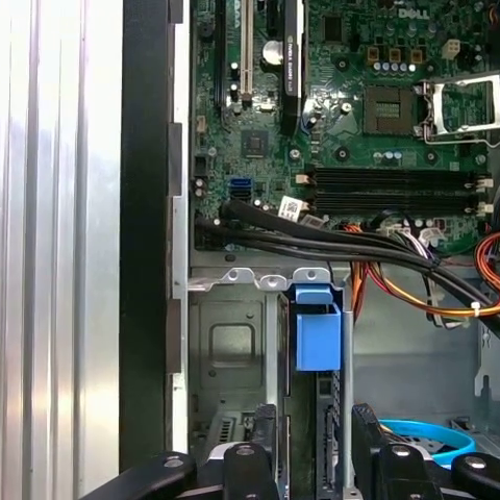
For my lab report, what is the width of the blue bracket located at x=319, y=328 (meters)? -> About 0.021 meters.
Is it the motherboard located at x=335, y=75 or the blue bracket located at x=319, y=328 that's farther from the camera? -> The motherboard.
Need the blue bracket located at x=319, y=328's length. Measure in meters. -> About 0.040 meters.
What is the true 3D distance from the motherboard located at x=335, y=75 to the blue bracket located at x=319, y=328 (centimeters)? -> About 23.5 centimeters.
